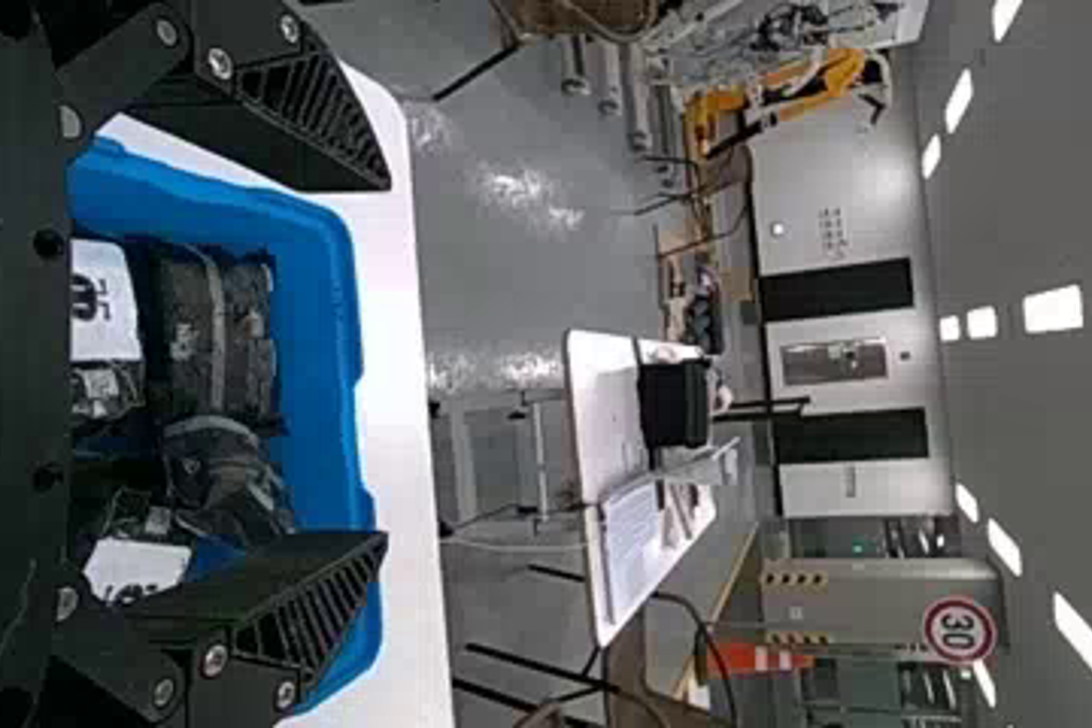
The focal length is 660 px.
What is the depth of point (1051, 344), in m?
4.898
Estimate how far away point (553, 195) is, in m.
3.076
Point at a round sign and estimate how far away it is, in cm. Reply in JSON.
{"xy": [960, 620], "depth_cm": 436.7}
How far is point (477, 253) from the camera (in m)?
2.370
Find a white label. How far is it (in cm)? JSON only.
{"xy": [104, 313], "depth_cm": 34.1}
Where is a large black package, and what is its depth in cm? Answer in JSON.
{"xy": [204, 289], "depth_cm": 40.0}
